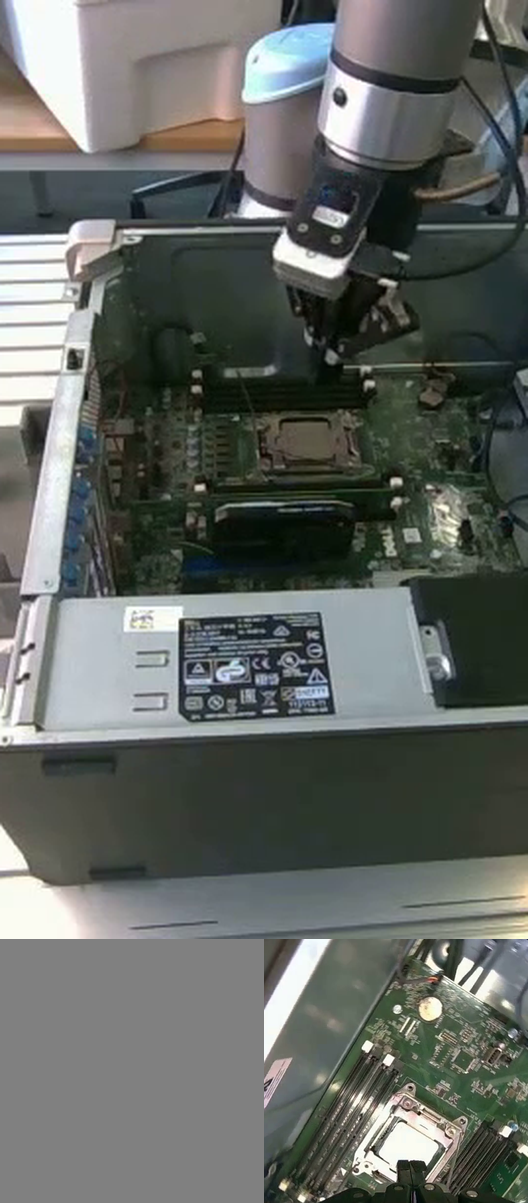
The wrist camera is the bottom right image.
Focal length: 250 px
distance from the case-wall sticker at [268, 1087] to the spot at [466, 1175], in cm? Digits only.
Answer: 19.0
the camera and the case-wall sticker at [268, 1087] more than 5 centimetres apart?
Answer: Yes
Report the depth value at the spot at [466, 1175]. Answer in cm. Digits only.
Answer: 22.4
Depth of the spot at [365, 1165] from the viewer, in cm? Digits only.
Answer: 22.5
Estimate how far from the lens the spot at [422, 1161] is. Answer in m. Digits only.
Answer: 0.142
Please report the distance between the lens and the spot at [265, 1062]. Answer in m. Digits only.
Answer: 0.073
